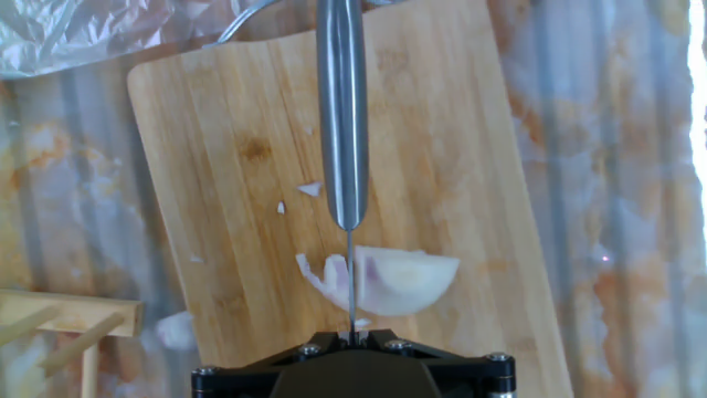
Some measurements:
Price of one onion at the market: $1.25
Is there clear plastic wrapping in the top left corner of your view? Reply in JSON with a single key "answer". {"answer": "yes"}
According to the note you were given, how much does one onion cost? $1.25
Please determine how far apart the onion located at [403, 280] and the wooden cutting board located at [221, 166] are. 139 mm.
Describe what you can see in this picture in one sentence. A metal-handled knife is held over a partly cut onion on a wooden cutting board, with a wooden rack and some clear plastic nearby on a marbled surface.
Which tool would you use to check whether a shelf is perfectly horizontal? A spirit level
If I'm looking through this camera, how far away is the steel knife located at [341, 111]? 155 mm.
Find the distance between the onion located at [403, 280] and the camera. 318 mm.
